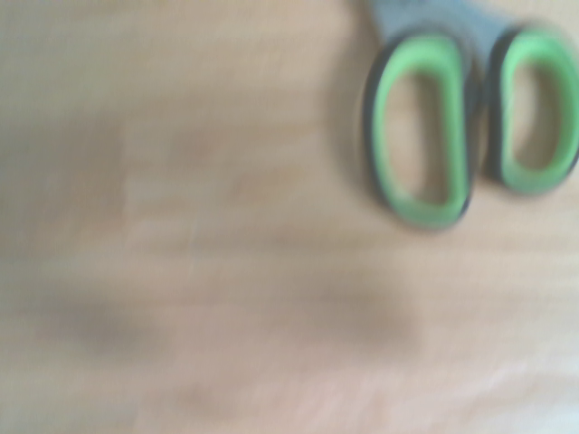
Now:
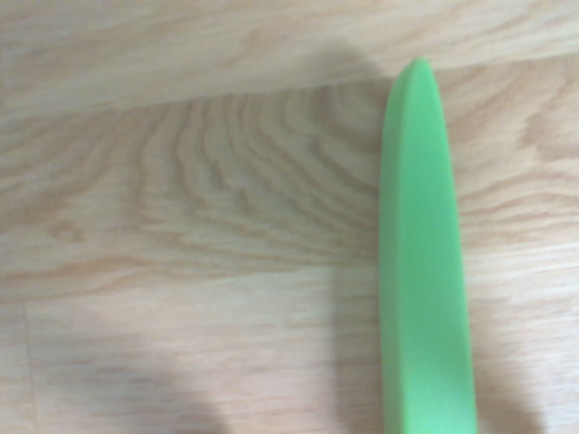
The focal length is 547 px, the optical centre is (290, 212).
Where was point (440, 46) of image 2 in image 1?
out of view
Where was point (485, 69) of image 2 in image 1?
out of view
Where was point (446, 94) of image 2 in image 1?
out of view
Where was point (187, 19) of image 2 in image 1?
out of view
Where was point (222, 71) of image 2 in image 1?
out of view
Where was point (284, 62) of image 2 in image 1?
out of view
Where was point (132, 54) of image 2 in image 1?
out of view
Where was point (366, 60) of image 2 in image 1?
out of view
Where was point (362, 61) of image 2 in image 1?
out of view
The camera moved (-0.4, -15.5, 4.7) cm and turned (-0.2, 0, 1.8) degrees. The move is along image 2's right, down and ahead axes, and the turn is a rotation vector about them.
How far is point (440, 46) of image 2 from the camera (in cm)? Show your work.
Same point in image 1: out of view, so can't triangulate
Estimated depth: about 15.2 cm
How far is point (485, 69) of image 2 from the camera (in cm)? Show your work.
Same point in image 1: out of view, so can't triangulate
Estimated depth: about 15.2 cm
